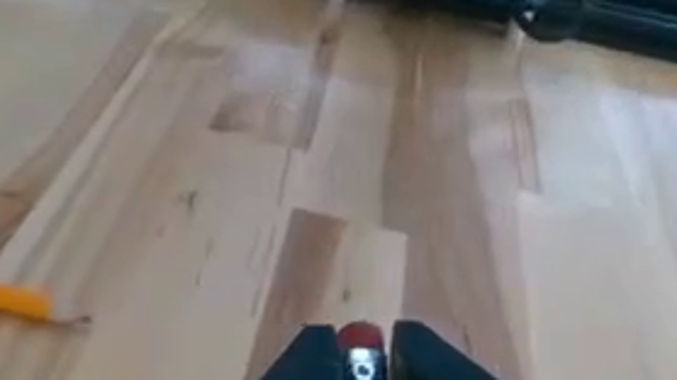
- front-most of the spot at pixel (120,361), the spot at pixel (651,142): spot at pixel (120,361)
- the spot at pixel (3,288) depth (from camera) (mm): 230
- 3D distance between the spot at pixel (668,215) and the spot at pixel (651,142) (mm): 61
